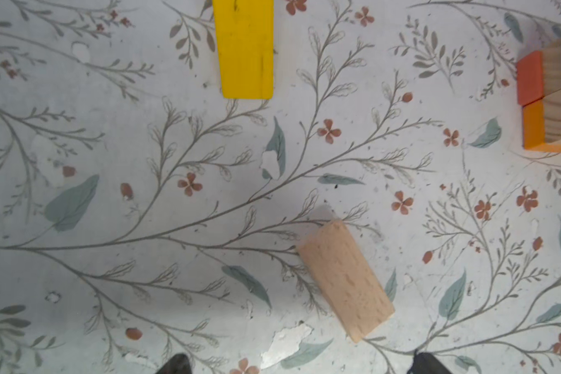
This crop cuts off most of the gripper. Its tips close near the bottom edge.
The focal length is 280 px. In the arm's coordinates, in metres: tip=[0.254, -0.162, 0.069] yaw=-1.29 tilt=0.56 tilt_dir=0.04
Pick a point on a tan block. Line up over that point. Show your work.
Tan block: at (344, 281)
Where the gripper would land: (285, 313)
Offset right in the picture ≈ 0.032 m
Offset up in the picture ≈ 0.019 m
Picture right, in the arm's axes = (cos(yaw), sin(yaw)) = (cos(-1.29), sin(-1.29)) = (0.277, -0.961)
Picture up, in the arm's axes = (-sin(yaw), cos(yaw)) = (0.961, 0.277)
Move = offset right × picture right + offset up × picture up = 0.032 × (0.277, -0.961) + 0.019 × (0.961, 0.277) = (0.027, -0.025) m
Goal = tip + move = (0.254, -0.162) + (0.027, -0.025) = (0.281, -0.187) m
Distance to move = √(0.027² + (-0.025)²) = 0.037 m
Lined up before the move (within 0.02 m)? 0.037 ≥ 0.02, so no
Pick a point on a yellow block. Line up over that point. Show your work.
Yellow block: at (243, 29)
Where the gripper would land: (285, 313)
Offset right in the picture ≈ -0.024 m
Offset up in the picture ≈ 0.142 m
Picture right, in the arm's axes = (cos(yaw), sin(yaw)) = (cos(-1.29), sin(-1.29)) = (0.277, -0.961)
Picture up, in the arm's axes = (-sin(yaw), cos(yaw)) = (0.961, 0.277)
Move = offset right × picture right + offset up × picture up = -0.024 × (0.277, -0.961) + 0.142 × (0.961, 0.277) = (0.130, 0.062) m
Goal = tip + move = (0.254, -0.162) + (0.130, 0.062) = (0.384, -0.100) m
Distance to move = √(0.130² + 0.062²) = 0.144 m
Lined up before the move (within 0.02 m)? 0.144 ≥ 0.02, so no
